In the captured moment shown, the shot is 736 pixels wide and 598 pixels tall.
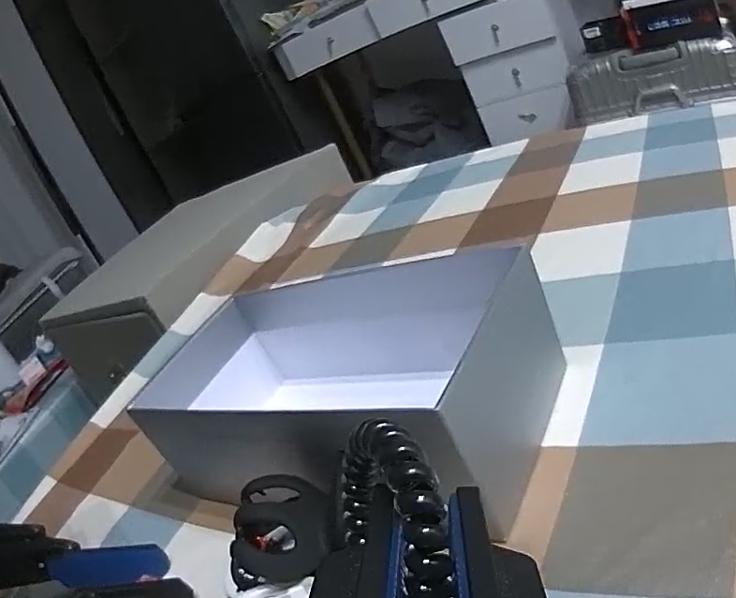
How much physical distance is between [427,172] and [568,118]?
1.217m

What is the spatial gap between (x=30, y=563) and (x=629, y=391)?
27.7cm

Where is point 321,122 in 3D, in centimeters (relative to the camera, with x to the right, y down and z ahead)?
(-18.6, -68.1, 215.9)

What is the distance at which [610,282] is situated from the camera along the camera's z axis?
285 mm

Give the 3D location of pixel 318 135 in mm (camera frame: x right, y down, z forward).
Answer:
(-195, -625, 2151)

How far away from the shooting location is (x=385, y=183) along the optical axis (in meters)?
0.646

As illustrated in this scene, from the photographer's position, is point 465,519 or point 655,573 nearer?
point 465,519

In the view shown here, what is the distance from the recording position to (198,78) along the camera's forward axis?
83.21 inches

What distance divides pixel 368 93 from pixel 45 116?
1853mm

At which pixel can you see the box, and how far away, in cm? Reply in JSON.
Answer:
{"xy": [507, 357], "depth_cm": 19.5}

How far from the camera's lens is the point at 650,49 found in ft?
3.890

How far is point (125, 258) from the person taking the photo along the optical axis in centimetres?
82.0

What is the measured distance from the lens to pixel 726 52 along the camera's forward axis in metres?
1.072

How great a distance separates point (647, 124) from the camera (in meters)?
0.470

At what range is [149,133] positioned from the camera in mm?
2468

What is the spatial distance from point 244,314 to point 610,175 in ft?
0.924

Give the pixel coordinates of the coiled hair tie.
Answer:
(413, 518)

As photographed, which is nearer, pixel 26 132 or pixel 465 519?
pixel 465 519

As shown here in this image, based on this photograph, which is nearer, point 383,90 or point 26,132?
point 383,90
